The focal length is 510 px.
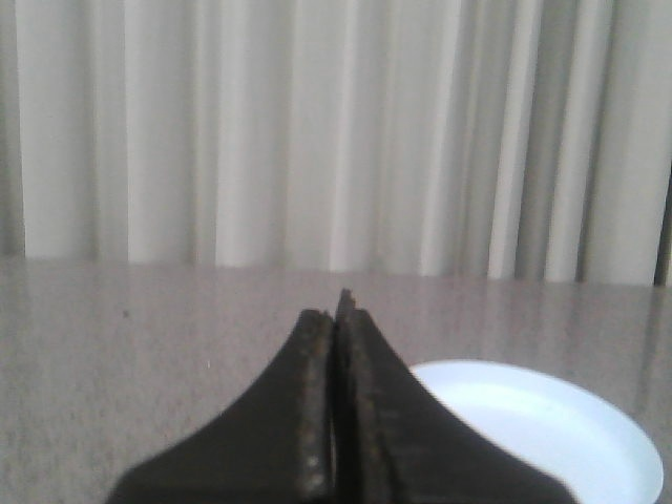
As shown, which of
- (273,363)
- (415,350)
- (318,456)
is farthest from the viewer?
(415,350)

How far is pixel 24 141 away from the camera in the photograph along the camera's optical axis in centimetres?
74.8

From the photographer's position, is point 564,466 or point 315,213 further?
point 315,213

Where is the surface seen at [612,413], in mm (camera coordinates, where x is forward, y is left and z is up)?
(367, -195, -131)

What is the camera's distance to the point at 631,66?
0.728 meters

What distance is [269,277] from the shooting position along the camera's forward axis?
2.427 ft

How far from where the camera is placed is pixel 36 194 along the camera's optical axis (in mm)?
769

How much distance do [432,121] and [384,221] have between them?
0.164 meters

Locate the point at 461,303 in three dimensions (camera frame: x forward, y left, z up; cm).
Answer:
(65.2, -15.8, -9.5)

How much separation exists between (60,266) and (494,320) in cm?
61.3

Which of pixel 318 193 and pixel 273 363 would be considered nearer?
pixel 273 363

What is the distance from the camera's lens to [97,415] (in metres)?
0.373

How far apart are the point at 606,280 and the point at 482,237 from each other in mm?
200

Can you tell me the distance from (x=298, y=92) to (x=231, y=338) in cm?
39.2

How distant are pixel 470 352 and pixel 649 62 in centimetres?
51.0

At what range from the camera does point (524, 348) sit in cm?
52.3

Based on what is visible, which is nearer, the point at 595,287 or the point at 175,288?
the point at 175,288

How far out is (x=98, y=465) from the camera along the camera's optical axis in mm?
319

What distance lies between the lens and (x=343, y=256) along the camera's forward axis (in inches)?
30.54

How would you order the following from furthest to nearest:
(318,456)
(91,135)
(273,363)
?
1. (91,135)
2. (273,363)
3. (318,456)

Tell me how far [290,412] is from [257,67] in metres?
0.713

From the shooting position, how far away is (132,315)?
22.49 inches

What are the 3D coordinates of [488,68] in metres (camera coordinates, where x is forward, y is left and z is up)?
(0.733, -0.215, 0.226)
